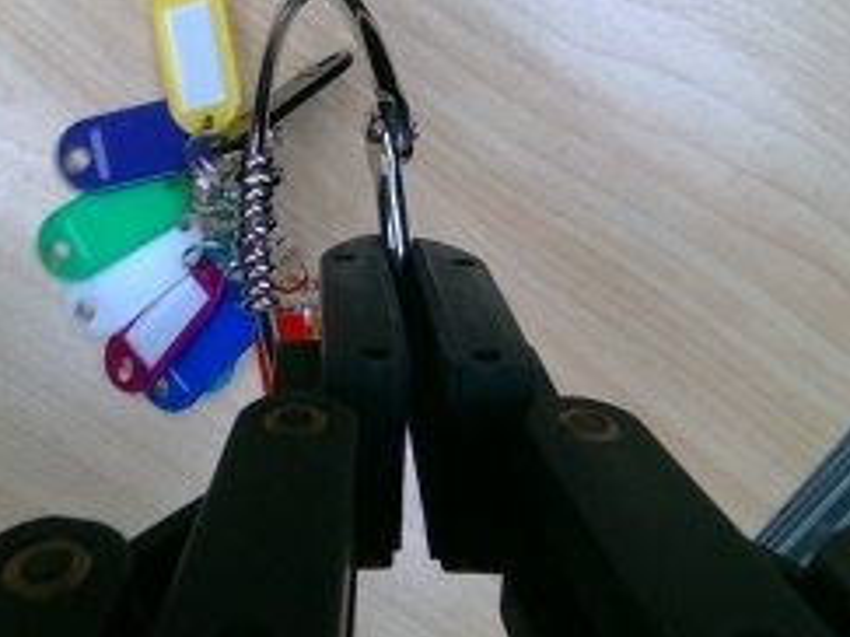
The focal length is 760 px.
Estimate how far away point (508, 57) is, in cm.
21.8
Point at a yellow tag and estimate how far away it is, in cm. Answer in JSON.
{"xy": [190, 12], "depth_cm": 20.2}
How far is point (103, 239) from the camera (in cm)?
21.6
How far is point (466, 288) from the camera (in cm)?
9.7
